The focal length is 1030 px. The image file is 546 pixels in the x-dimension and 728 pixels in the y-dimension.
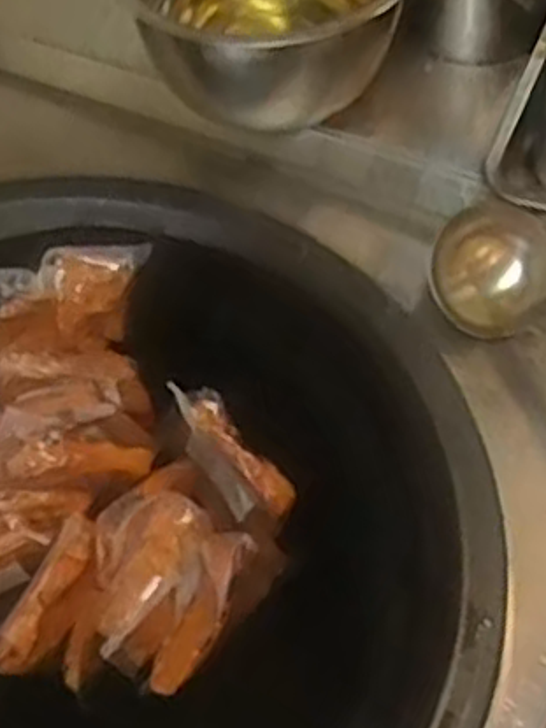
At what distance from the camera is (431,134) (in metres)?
1.040

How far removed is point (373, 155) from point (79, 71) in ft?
1.136

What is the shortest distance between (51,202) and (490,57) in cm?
50.6

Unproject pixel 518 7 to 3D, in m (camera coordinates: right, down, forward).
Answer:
(0.250, -0.362, 1.103)

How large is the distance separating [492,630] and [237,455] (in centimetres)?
25.1

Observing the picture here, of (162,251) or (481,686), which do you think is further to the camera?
(162,251)

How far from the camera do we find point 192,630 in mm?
770

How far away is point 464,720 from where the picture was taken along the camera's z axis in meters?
0.709

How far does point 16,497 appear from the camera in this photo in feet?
2.754

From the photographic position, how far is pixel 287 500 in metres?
0.859

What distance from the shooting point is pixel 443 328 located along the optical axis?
0.926m

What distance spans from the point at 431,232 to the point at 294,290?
18.1cm

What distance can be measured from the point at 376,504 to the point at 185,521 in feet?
0.563

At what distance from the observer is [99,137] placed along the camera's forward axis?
46.09 inches

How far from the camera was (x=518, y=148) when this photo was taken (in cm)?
102.4

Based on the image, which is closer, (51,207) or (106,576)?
(106,576)

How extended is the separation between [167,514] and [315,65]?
0.470 meters

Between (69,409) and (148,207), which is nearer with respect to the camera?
(69,409)

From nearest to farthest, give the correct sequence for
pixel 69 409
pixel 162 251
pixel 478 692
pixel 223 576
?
pixel 478 692
pixel 223 576
pixel 69 409
pixel 162 251

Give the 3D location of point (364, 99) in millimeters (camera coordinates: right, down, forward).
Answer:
(91, -265, 1072)

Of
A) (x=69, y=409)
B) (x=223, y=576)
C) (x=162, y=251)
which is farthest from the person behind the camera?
(x=162, y=251)

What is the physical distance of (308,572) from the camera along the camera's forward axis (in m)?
0.913

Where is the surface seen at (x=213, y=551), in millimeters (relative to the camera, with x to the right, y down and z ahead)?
(-48, 150, 807)
